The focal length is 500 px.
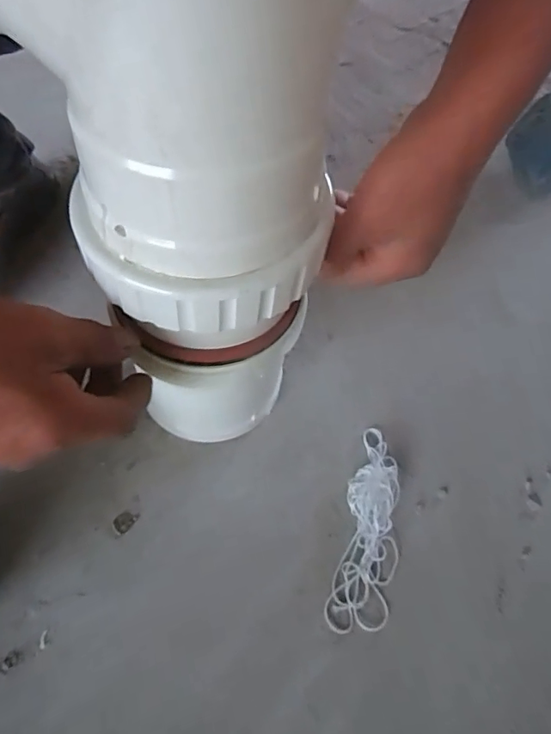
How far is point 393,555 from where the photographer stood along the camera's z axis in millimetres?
371

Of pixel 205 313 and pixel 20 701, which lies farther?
pixel 20 701

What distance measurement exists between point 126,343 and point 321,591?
21.6 centimetres

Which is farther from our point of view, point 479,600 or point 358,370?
point 358,370

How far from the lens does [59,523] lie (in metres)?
0.360

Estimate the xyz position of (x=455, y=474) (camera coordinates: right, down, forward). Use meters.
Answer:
(0.134, 0.079, 0.408)

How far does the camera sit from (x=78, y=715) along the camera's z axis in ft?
1.016

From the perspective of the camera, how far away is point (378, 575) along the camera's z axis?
36.4 cm

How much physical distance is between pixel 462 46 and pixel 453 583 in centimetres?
33.4

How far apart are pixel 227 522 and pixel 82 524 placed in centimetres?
10.3

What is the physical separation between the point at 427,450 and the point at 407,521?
58 mm

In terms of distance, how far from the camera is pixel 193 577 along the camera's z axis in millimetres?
356

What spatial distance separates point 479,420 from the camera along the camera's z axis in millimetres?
436

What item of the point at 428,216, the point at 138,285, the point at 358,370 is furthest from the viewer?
the point at 358,370

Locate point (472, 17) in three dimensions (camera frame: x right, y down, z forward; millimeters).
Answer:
(101, -180, 253)

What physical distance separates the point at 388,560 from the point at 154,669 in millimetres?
168

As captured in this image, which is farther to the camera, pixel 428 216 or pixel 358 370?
pixel 358 370

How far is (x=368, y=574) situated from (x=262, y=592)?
72 mm

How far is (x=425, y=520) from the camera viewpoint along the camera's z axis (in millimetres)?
389

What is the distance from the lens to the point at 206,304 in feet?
0.746

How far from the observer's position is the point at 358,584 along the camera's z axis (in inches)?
14.16

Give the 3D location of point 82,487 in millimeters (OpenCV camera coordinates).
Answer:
(-145, 88, 374)

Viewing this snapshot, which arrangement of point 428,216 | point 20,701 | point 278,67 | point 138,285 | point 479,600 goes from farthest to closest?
point 479,600, point 20,701, point 428,216, point 138,285, point 278,67
